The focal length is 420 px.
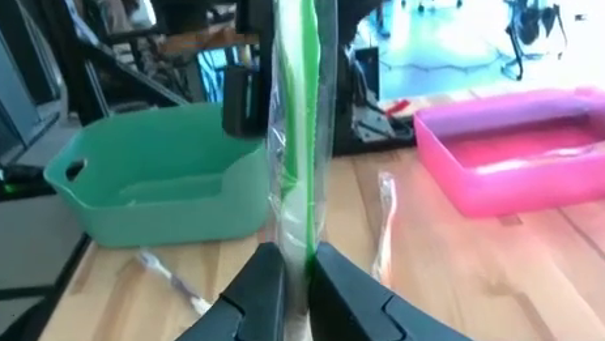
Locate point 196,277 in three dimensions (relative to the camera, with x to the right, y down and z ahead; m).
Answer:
(-0.121, 0.122, 0.472)

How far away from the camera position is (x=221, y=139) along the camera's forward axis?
61.9cm

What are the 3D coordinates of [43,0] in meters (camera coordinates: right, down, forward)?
(-0.334, -0.220, 0.529)

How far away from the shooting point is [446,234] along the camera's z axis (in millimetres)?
494

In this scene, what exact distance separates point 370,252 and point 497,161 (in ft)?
0.820

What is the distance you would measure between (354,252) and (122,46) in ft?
4.856

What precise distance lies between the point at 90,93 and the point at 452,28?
392.1 cm

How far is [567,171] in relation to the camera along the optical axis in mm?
494

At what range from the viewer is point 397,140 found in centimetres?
65.9

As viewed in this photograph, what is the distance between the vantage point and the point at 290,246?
9.6 cm

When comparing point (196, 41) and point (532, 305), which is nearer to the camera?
point (532, 305)

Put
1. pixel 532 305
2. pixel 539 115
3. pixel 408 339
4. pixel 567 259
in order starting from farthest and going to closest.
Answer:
pixel 539 115, pixel 567 259, pixel 532 305, pixel 408 339

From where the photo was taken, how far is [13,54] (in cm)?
314.7

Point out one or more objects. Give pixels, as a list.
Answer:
- green toothbrush [305, 118]

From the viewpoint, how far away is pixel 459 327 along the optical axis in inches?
15.20

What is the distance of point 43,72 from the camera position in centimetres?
329.2

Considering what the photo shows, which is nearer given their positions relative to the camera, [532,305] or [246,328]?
[246,328]

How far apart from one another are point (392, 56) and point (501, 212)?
10.632ft
